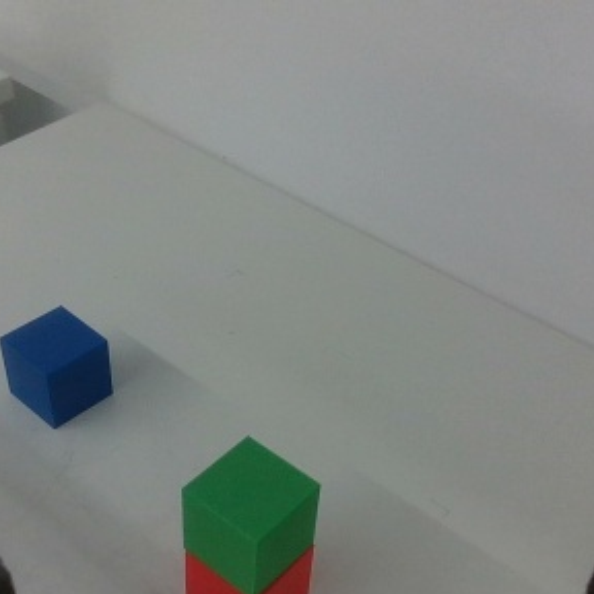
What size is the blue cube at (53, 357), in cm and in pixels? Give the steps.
Physical size ≈ 6.7 cm
Edge pixels: (32, 323), (85, 409)
Apparent size = √((85 − 32)² + (409 − 323)²) = 101 px
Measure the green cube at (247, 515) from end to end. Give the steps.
Physical size ≈ 6.8 cm
Edge pixels: (203, 560), (295, 468)
Apparent size = √((295 − 203)² + (560 − 468)²) = 130 px
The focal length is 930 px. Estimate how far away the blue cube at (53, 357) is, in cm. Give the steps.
Depth = focal length × physical size ÷ apparent size = 930 × 6.7 ÷ 101 = 61.7 cm
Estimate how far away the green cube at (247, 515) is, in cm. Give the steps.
Depth = focal length × physical size ÷ apparent size = 930 × 6.8 ÷ 130 = 48.6 cm
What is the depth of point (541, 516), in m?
0.592
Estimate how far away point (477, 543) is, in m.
0.574
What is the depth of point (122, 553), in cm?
55.2
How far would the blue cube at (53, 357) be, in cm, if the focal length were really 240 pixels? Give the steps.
Depth = focal length × physical size ÷ apparent size = 240 × 6.7 ÷ 101 = 15.9 cm
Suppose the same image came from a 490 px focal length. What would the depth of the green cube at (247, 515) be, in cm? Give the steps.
Depth = focal length × physical size ÷ apparent size = 490 × 6.8 ÷ 130 = 25.6 cm
